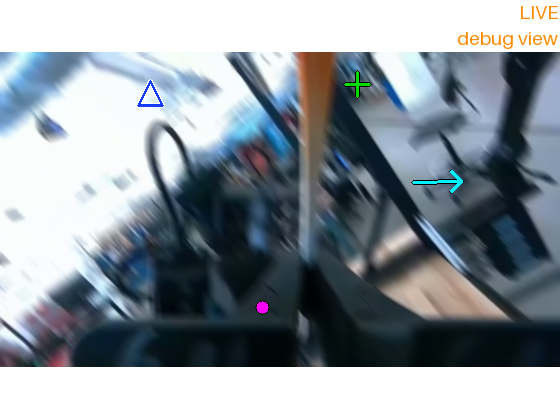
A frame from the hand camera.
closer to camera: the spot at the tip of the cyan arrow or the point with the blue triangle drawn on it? the spot at the tip of the cyan arrow
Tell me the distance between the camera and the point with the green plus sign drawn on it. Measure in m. 4.9 meters
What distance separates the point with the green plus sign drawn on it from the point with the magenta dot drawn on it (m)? 5.5 meters
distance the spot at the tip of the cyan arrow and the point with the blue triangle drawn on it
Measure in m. 4.1 meters
